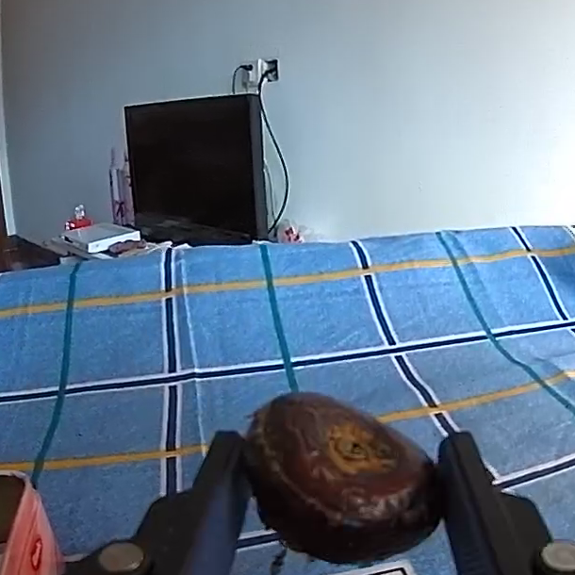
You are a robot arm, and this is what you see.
vertically in the picture, does the dark brown wrinkled passion fruit seen at 345,488 go down or up to reach the TV seen at 193,152? Format: JSON
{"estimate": "up"}

Relative to the dark brown wrinkled passion fruit seen at 345,488, which way is the TV seen at 193,152 in the photo: right or left? Format: JSON
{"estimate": "left"}

Tell me: is the dark brown wrinkled passion fruit seen at 345,488 closer to or farther from the camera than the TV seen at 193,152? Format: JSON
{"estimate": "closer"}

Is the dark brown wrinkled passion fruit seen at 345,488 less broad than 1.6 centimetres? Format: JSON
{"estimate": false}

